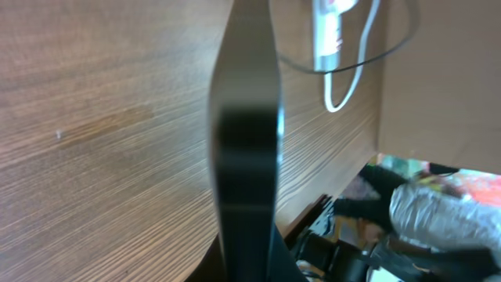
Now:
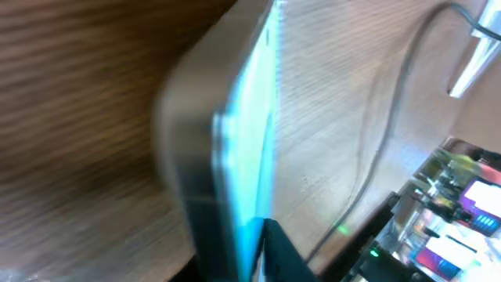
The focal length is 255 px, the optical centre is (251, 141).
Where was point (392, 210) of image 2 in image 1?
[323, 207]
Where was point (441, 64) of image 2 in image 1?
[302, 87]
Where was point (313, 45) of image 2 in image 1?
[177, 69]
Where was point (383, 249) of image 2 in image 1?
[318, 234]
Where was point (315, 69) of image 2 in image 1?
[182, 79]
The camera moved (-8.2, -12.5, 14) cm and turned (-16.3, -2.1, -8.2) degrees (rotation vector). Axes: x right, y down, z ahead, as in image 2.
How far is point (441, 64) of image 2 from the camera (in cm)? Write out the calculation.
Same point in image 1: (302, 87)
Lens distortion: small
Without the rotation = (302, 87) rotated by (16.3, 2.1, 8.2) degrees = (331, 13)
Parallax in x = 331 - 441 = -110 px
Pixels from centre = 331 - 251 = 80 px
Depth = (focal length * move right - pixels from centre * move ahead) / parallax = (255 * (-8.2) - 80 * 14) / (-110) = (-2091 - 1120) / (-110) = -3211 / (-110) = 29.2 cm
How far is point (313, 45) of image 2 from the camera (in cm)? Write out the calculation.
Same point in image 1: (177, 69)
Lens distortion: small
Without the rotation = (177, 69) rotated by (16.3, 2.1, 8.2) degrees = (195, -28)
Parallax in x = 195 - 313 = -118 px
Pixels from centre = 195 - 251 = -56 px
Depth = (focal length * move right - pixels from centre * move ahead) / parallax = (255 * (-8.2) - (-56) * 14) / (-118) = (-2091 - (-784)) / (-118) = -1307 / (-118) = 11.1 cm
